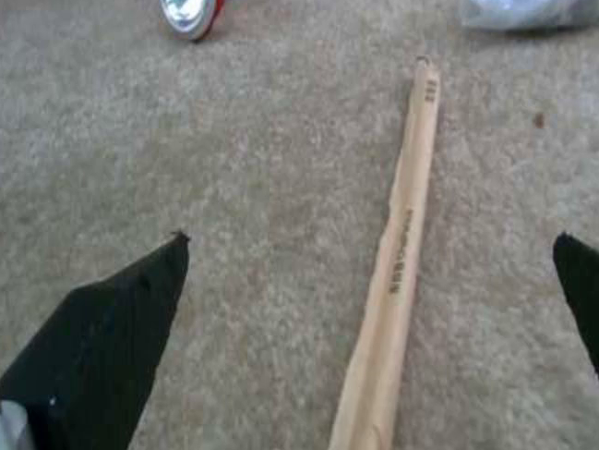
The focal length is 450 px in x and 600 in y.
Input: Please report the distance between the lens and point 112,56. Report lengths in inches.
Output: 14.6 inches
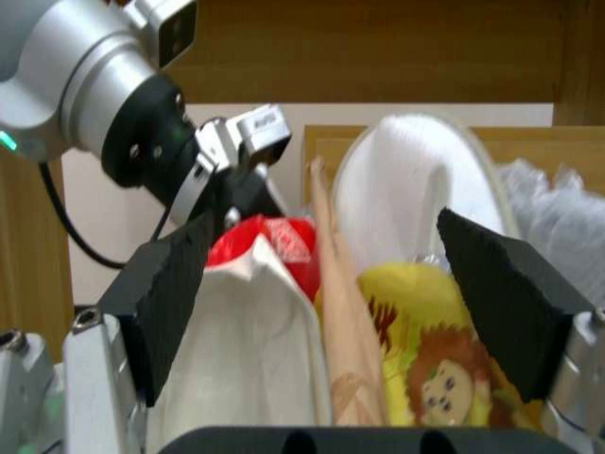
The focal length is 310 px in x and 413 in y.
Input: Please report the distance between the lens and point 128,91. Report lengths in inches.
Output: 7.2 inches
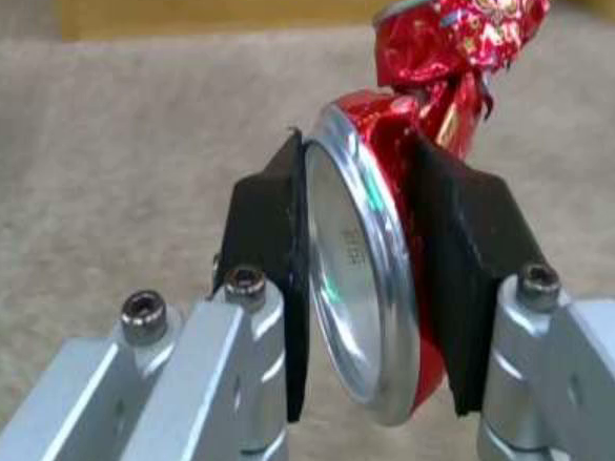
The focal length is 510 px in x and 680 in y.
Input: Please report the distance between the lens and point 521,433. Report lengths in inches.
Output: 3.3 inches
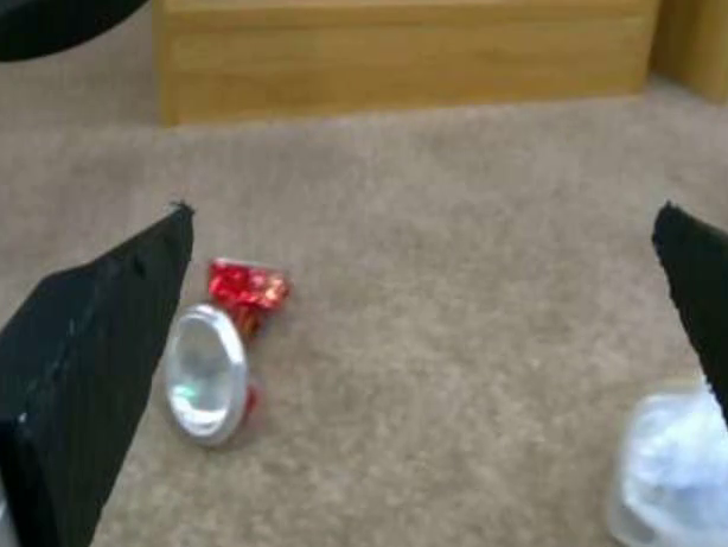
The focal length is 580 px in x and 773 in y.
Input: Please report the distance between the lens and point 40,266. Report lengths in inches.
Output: 16.9 inches
